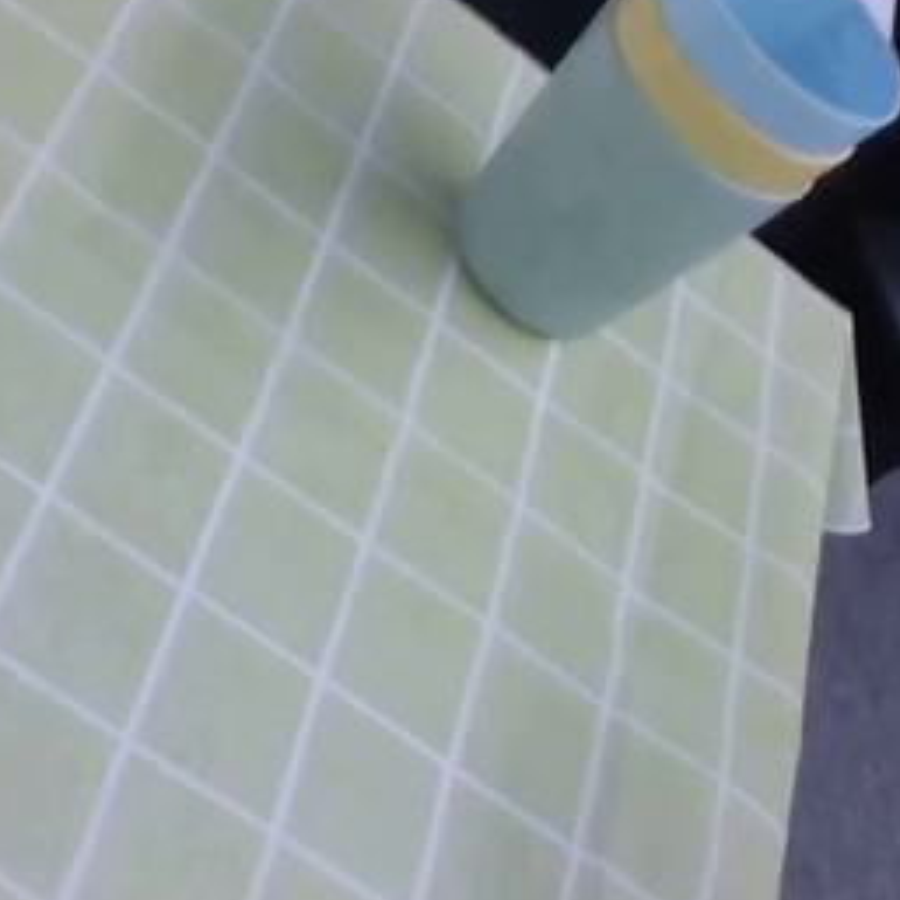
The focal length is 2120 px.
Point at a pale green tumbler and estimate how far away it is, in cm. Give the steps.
Pixel: (667, 131)
Opposite edges: (574, 44), (754, 231)
Apparent size = √((754 - 574)² + (231 - 44)²) = 260 px
Actual size ≈ 6.7 cm
Distance = focal length × actual size / apparent size = 2120 × 6.7 / 260 = 54.6 cm
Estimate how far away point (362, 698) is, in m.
0.470
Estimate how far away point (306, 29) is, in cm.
61.4
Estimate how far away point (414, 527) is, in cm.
51.5
